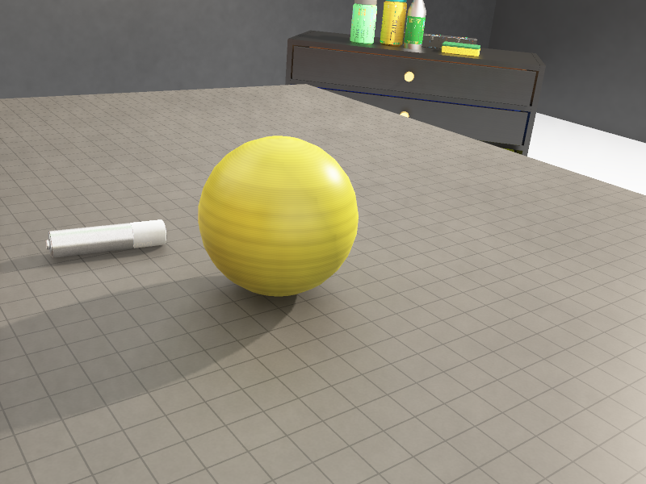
quick q: the battery at (106, 238) under 20cm from the cam?
=> No.
Tell me the distance from the viewpoint to the ball at (278, 216). In cm, please. Just the number.
=> 20.9
the spot at pixel (268, 260) further from lens than the spot at pixel (502, 212)
=> No.
In the actual world, the spot at pixel (337, 276) is how far from the battery at (106, 238)? In cm, please. Just the number.
=> 9.2
Distance from the ball at (278, 216) to the spot at pixel (467, 379)? In cm, please. Just the number.
=> 7.7
